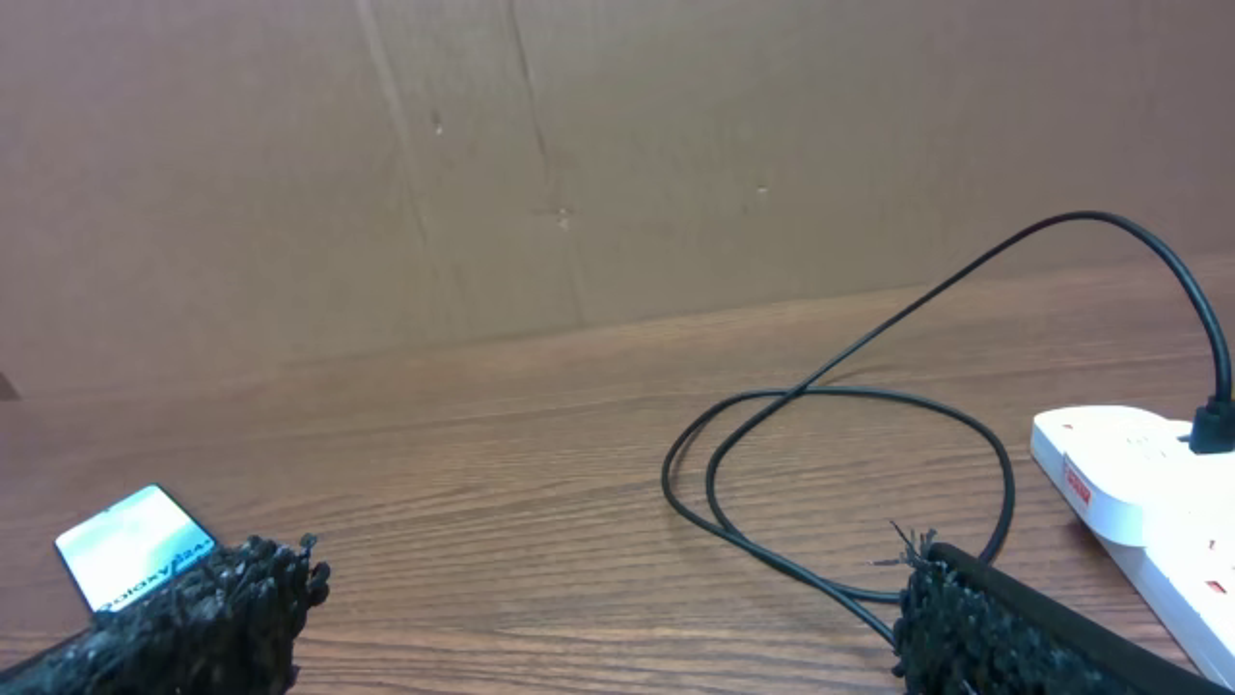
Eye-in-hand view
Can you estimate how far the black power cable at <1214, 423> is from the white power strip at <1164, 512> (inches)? roughly 1.6in
